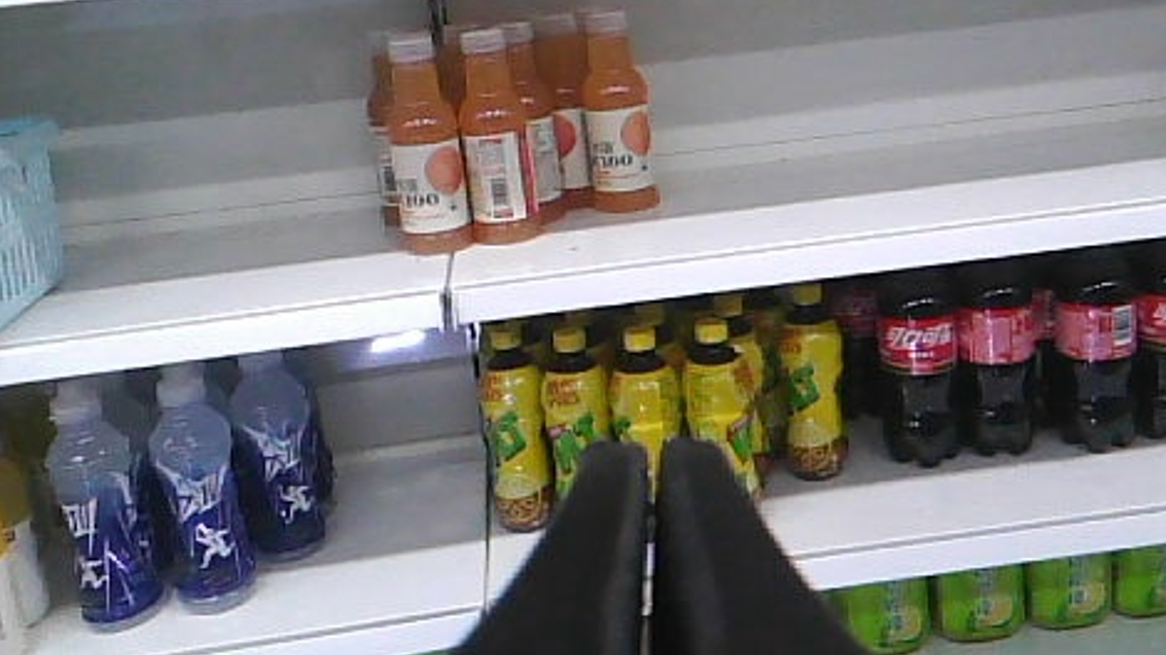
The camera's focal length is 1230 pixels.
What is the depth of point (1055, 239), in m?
1.062
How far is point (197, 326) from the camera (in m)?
0.994
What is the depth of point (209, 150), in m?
1.302
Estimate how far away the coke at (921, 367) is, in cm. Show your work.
Physical size ≈ 6.8 cm
Edge pixels: (884, 369), (954, 367)
Size in pixels = sqrt((954 - 884)^2 + (369 - 367)^2) = 70 px
Distance = focal length * physical size / size in pixels = 1230 * 6.8 / 70 = 119.5 cm
